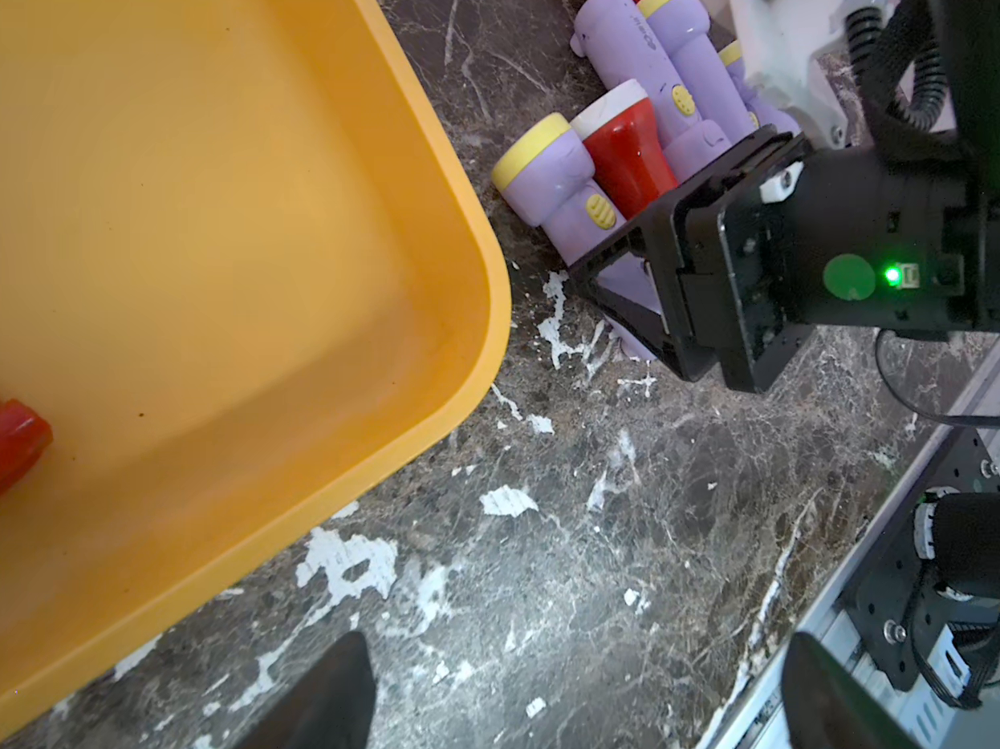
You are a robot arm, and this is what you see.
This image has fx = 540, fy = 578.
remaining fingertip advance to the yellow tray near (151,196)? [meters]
0.144
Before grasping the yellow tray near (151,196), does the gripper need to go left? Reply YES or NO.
YES
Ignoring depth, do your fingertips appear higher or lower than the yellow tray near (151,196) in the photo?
lower
